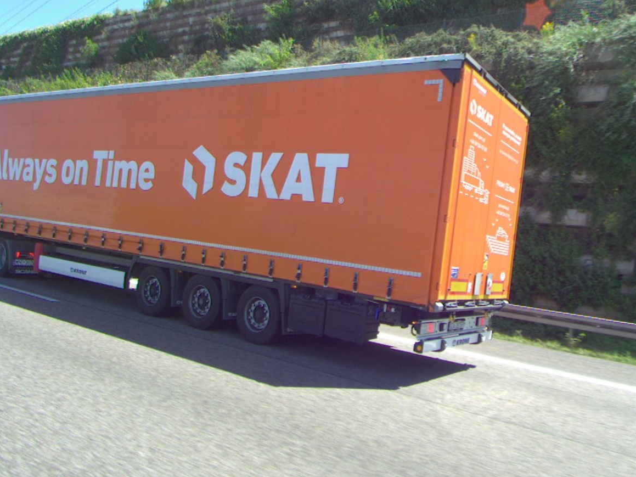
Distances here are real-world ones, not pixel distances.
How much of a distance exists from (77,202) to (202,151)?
3.68 m

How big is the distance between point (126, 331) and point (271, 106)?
387cm

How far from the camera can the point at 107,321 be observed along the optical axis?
8.96m

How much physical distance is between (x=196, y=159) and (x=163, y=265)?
2.35m

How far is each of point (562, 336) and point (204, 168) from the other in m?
9.53

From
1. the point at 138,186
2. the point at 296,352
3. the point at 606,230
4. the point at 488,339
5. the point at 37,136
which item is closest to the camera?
the point at 488,339

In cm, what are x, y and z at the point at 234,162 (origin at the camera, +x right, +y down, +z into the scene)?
(-127, -114, 888)

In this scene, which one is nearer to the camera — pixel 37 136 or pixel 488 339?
pixel 488 339

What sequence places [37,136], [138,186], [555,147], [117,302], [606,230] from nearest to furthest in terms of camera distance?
1. [555,147]
2. [138,186]
3. [117,302]
4. [37,136]
5. [606,230]

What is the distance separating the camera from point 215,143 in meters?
9.18

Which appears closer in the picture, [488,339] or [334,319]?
[488,339]

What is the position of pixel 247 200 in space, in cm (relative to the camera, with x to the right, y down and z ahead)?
(-105, -56, 862)

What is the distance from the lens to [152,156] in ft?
33.4

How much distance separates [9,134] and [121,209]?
474 centimetres

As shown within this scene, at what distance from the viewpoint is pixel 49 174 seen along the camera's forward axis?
12.4 meters

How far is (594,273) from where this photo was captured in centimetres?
1389

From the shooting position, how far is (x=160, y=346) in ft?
24.8

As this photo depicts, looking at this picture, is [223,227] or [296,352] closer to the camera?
[296,352]

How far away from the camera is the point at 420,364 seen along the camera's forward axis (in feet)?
26.6

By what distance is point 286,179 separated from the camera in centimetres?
816

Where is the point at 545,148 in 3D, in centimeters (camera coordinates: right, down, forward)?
(291, -112, 668)

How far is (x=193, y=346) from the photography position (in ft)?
25.4

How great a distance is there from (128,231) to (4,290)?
303 cm
